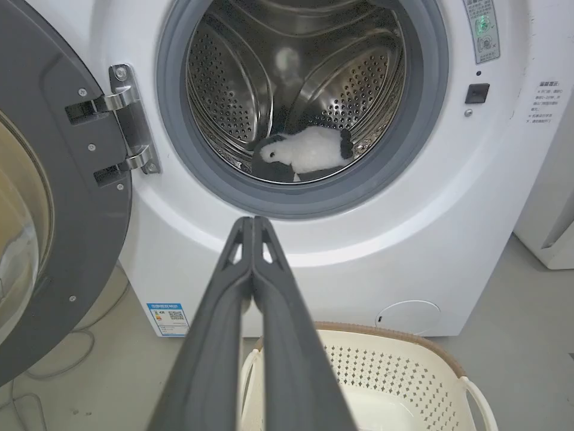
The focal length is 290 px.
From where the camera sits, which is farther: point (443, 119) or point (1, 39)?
point (443, 119)

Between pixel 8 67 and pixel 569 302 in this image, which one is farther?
pixel 569 302

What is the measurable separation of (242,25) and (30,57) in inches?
19.25

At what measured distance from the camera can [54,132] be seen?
264 mm

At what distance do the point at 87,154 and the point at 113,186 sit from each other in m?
0.048

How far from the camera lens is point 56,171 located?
0.276 meters

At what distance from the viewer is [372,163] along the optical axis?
421 mm

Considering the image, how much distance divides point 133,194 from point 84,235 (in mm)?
94

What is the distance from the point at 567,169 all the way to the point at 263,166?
657mm

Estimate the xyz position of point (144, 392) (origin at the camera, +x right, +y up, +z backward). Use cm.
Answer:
(-27.5, -34.5, -53.8)

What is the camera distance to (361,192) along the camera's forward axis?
420mm

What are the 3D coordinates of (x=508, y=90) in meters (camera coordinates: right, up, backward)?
(0.247, 0.140, -0.337)

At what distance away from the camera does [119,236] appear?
358mm

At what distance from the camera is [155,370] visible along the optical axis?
22.57 inches

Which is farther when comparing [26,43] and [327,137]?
[327,137]

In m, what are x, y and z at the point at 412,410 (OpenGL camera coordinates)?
(0.205, -0.322, -0.499)

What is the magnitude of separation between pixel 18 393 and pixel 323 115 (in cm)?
90.4

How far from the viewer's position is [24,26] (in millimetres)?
218

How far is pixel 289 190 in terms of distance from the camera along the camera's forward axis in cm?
48.4

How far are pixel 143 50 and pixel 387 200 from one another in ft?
1.206

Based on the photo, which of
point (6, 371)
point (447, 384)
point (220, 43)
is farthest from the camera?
point (220, 43)

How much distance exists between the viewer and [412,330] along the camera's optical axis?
0.581 meters

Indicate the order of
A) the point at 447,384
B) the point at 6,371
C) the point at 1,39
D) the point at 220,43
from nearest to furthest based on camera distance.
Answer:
the point at 1,39
the point at 6,371
the point at 447,384
the point at 220,43
